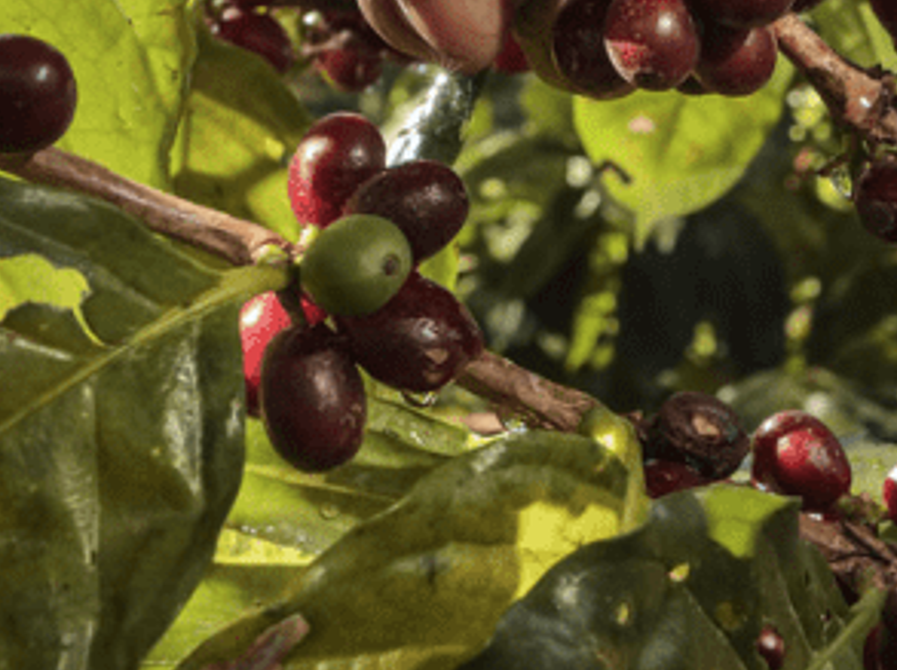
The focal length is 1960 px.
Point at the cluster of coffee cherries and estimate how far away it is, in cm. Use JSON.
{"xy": [356, 295], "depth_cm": 19.2}
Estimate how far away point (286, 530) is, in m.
0.223
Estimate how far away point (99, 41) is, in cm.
25.6
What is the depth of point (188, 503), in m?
0.183
